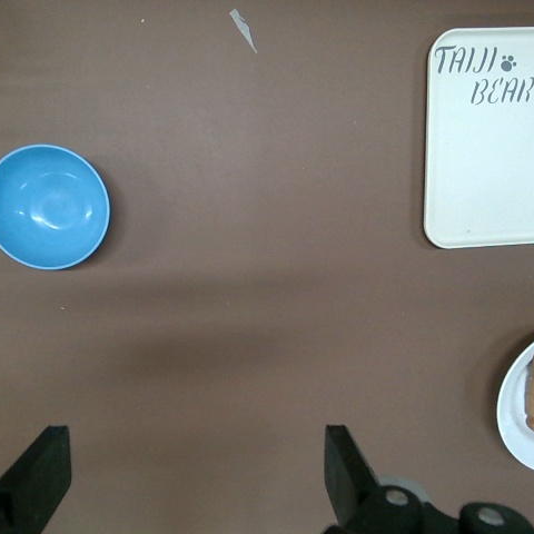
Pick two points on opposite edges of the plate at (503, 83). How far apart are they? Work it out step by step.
Actual size ≈ 26.3 cm
Edge pixels: (501, 28), (501, 244)
Size in pixels = 244 − 28 = 216 px
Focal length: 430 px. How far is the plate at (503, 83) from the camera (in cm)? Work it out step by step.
Distance from the camera = focal length × actual size / size in pixels = 430 × 26.3 / 216 = 52.4 cm
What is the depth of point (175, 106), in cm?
50.3
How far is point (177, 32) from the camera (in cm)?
49.0
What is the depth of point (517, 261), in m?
0.57
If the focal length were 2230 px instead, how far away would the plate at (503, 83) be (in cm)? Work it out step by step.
Distance from the camera = focal length × actual size / size in pixels = 2230 × 26.3 / 216 = 271.5 cm
